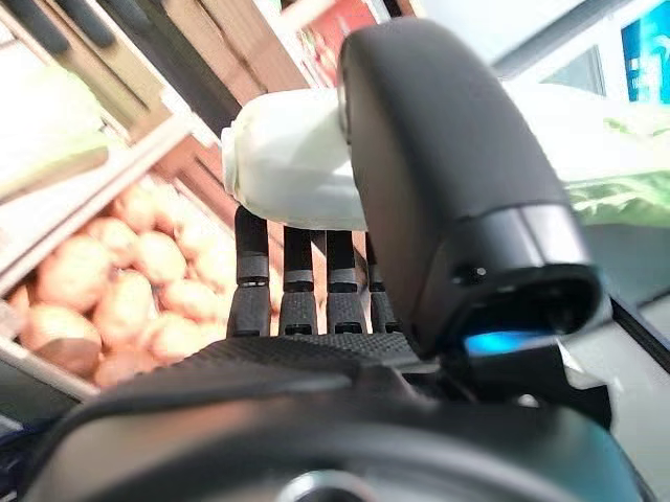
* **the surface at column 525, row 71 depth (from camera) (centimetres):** 118.9
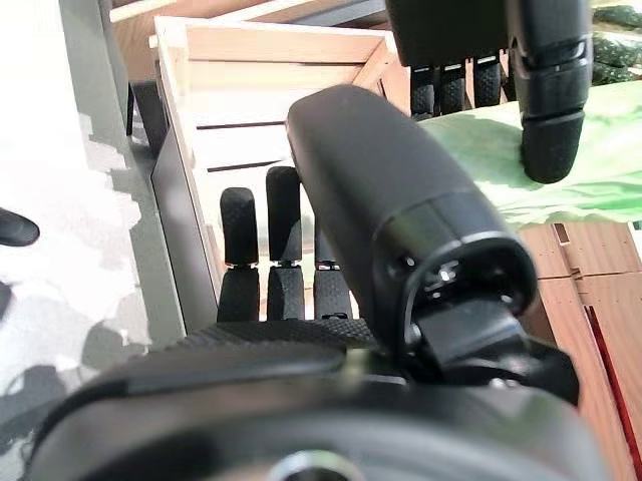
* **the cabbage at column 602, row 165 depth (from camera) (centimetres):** 12.5
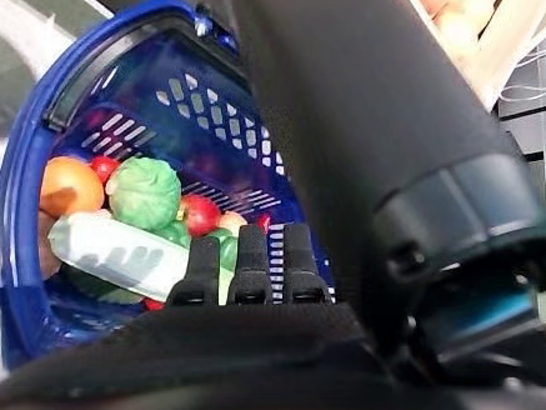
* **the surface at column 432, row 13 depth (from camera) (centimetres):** 37.3
